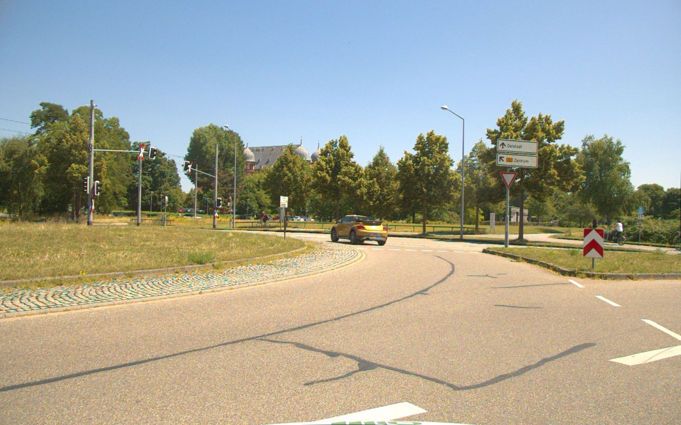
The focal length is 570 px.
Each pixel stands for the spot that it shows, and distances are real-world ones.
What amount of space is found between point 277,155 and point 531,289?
59.8 metres

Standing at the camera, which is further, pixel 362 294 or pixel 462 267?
pixel 462 267

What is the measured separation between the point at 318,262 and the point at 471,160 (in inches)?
1736

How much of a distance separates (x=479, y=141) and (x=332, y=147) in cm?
1504

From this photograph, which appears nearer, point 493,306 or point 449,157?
point 493,306

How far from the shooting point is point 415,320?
26.7 ft

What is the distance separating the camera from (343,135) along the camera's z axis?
58790 millimetres

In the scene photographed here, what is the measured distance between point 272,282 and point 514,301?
4.75 m

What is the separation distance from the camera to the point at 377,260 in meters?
18.5

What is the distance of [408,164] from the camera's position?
162 feet

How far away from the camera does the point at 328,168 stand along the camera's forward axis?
56.6 metres

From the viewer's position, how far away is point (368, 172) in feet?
210

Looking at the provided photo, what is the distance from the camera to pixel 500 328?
7.80 meters

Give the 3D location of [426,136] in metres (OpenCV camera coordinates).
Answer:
(7.29, -6.29, 51.93)

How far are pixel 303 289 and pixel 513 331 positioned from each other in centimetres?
440

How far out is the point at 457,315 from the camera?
8.61 metres

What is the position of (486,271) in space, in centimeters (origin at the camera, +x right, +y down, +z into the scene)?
(382, 164, 1563)

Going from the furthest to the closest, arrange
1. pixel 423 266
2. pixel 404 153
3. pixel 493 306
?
pixel 404 153
pixel 423 266
pixel 493 306

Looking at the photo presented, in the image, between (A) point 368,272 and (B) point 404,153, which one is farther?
(B) point 404,153

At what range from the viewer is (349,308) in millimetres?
8956

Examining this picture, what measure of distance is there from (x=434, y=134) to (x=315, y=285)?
43381mm

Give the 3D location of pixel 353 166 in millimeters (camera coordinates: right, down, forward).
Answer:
(759, -4138, 58604)

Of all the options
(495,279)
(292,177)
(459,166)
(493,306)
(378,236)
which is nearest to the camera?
(493,306)
